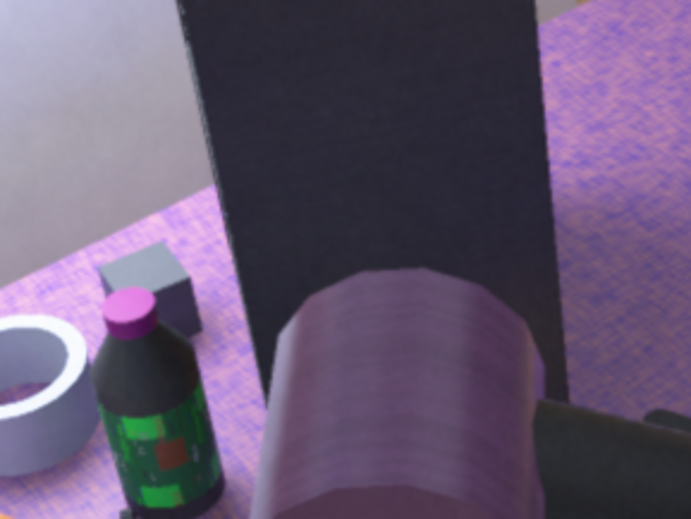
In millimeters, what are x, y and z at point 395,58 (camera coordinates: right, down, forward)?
(24, -94, 929)

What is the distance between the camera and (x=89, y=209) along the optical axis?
62.84 inches

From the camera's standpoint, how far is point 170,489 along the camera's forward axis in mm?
1166

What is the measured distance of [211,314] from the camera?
1336 mm

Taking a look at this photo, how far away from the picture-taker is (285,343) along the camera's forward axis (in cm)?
41.9

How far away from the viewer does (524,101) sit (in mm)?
956

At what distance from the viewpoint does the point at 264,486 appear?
15.18 inches

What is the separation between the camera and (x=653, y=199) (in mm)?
1371

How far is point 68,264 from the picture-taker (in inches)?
55.20

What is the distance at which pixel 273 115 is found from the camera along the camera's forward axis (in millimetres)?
936
